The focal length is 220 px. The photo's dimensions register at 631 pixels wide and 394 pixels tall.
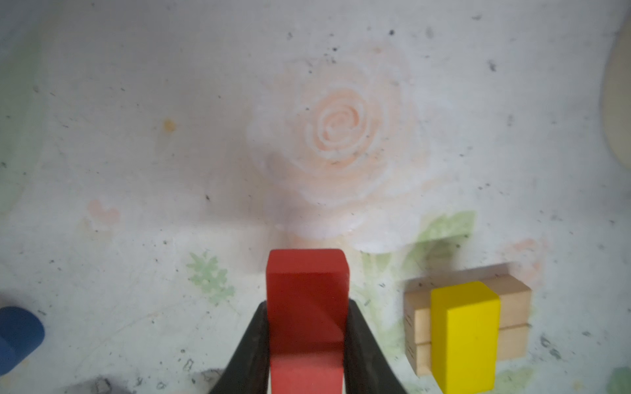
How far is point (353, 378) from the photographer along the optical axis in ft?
0.24

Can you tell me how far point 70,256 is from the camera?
0.406ft

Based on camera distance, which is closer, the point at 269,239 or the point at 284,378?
the point at 284,378

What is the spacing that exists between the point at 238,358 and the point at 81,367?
0.15 meters

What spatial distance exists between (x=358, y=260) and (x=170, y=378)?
0.14 m

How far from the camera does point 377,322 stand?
5.91 inches

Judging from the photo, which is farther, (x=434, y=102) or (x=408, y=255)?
(x=408, y=255)

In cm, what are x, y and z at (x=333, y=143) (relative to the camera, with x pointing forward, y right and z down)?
(12.1, 1.4, -2.4)

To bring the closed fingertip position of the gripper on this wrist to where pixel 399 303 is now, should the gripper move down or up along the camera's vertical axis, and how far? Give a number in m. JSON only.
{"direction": "down", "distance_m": 0.020}

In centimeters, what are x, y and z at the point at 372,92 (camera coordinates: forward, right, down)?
(11.6, 3.4, -4.8)

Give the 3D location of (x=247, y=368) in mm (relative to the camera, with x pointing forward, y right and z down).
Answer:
(62, -17, 47)

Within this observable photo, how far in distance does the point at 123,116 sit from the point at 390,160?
14.1 centimetres

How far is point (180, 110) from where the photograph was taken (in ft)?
0.37

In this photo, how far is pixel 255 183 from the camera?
0.12 m

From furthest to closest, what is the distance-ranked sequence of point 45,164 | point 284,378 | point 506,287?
point 506,287 > point 45,164 > point 284,378

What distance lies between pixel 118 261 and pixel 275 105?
0.12 m

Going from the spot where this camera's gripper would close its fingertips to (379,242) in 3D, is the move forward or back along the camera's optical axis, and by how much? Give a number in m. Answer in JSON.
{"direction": "forward", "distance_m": 0.042}

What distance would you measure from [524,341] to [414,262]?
8.8 cm

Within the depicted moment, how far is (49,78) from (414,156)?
18.6 centimetres

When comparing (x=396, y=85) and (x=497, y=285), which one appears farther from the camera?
(x=497, y=285)

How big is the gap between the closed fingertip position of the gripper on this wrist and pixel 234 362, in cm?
3.6

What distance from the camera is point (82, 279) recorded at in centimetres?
12.7

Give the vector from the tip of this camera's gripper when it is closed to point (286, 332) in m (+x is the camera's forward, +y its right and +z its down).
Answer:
(-0.012, -0.007, -0.001)

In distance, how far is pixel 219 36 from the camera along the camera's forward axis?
0.11m

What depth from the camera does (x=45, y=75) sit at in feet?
0.34

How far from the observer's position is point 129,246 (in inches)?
4.91

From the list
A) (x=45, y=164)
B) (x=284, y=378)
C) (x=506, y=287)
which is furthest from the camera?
(x=506, y=287)
